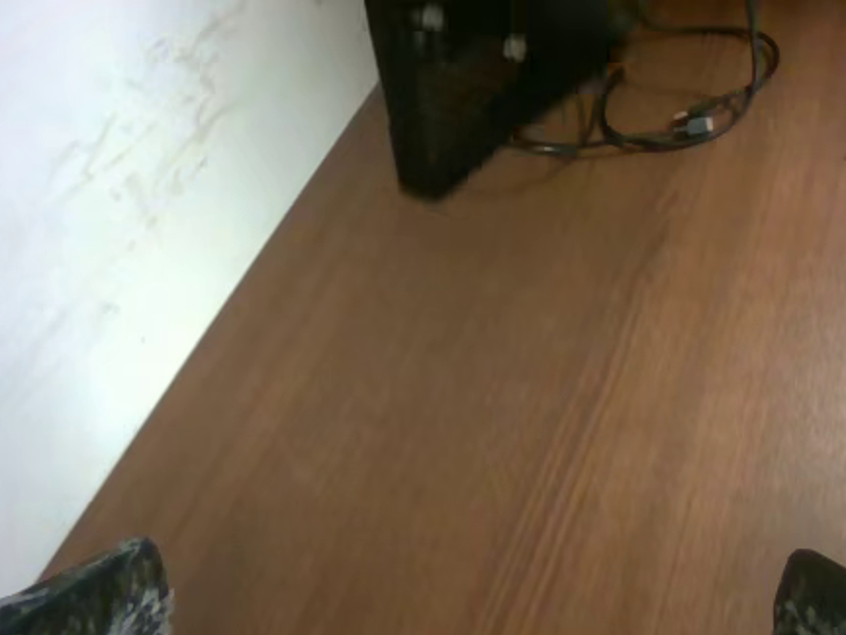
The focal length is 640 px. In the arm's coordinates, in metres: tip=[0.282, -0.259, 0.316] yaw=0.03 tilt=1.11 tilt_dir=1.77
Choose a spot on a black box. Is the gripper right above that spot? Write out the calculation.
Black box: pixel (472, 89)
Going straight down, the gripper lands: below the image
Offset right in the image ≈ -0.002 m
Offset up in the image ≈ 0.126 m
Image right, in the arm's axes = (cos(yaw), sin(yaw)) = (cos(0.03), sin(0.03)) = (1.000, 0.030)
Image up, in the arm's axes = (-sin(yaw), cos(yaw)) = (-0.030, 1.000)
Move = offset right · image right + offset up · image up = -0.002 · (1.000, 0.030) + 0.126 · (-0.030, 1.000) = (-0.006, 0.126) m
Goal = tip + move = (0.282, -0.259) + (-0.006, 0.126) = (0.276, -0.133) m
Distance to move = √((-0.006)² + 0.126²) = 0.126 m
Lined up (within 0.02 m)? 0.126 ≥ 0.02, so no
